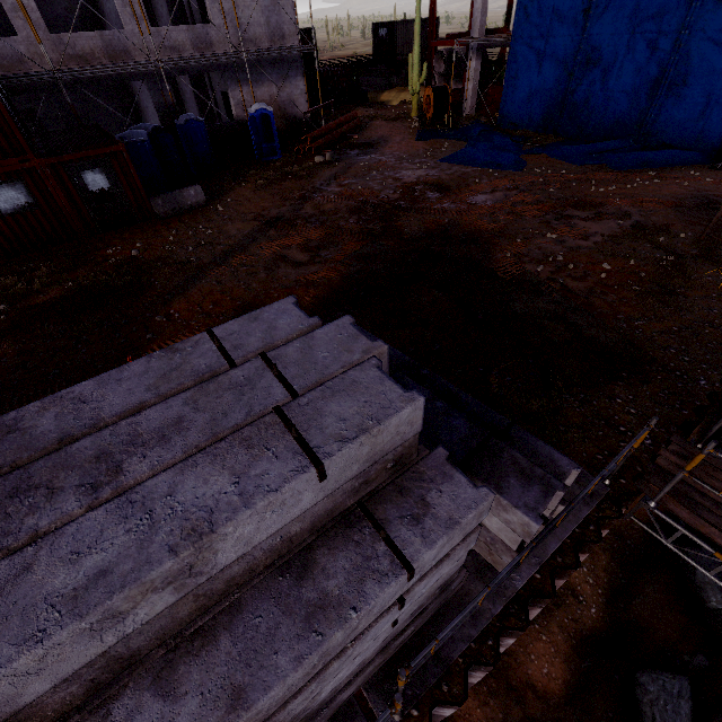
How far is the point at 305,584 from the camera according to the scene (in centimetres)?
239

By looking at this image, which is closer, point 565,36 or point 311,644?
point 311,644

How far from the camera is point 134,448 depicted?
236 centimetres

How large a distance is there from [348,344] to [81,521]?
6.68 feet

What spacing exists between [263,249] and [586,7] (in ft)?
61.1

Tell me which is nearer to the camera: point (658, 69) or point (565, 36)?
point (658, 69)

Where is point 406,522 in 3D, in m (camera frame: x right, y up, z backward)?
(0.34, -1.19, -2.65)

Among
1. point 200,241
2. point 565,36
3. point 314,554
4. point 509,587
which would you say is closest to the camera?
point 314,554

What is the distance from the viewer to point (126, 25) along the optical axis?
15977 mm

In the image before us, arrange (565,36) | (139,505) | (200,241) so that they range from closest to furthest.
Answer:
(139,505) < (200,241) < (565,36)

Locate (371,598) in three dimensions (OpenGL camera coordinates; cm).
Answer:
(7, -152, -231)

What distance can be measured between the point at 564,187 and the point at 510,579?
47.2 ft

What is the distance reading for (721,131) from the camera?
1449cm

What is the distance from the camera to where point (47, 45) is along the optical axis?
1497 centimetres

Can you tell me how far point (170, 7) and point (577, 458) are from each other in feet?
105

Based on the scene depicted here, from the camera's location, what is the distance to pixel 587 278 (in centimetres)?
902

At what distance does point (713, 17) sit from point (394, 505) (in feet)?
71.1

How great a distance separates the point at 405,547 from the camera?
2.52 m

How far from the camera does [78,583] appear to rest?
1.78 m

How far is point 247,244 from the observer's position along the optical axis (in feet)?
38.5

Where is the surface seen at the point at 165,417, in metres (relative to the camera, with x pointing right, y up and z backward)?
(-1.38, -0.40, -2.54)

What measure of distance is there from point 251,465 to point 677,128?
22.2m
